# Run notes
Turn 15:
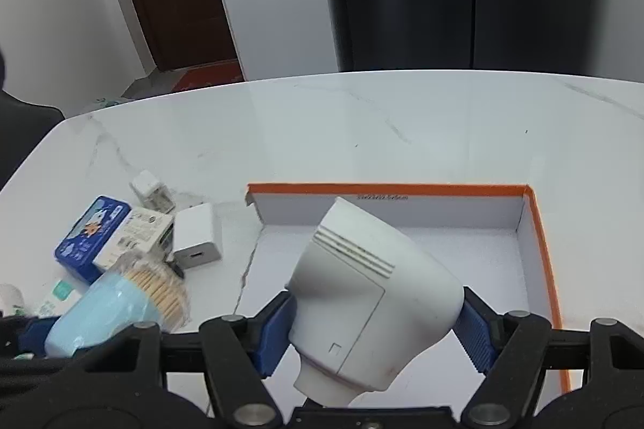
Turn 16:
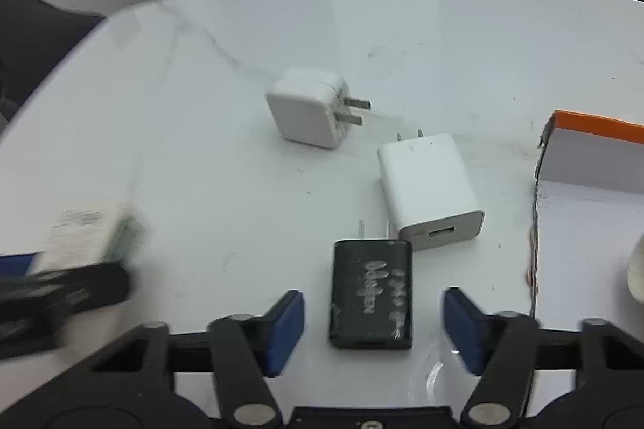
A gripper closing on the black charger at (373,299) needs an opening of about 34 millimeters.
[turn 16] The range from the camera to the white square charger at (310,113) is 216 millimeters.
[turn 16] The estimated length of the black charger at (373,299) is 47 millimeters.
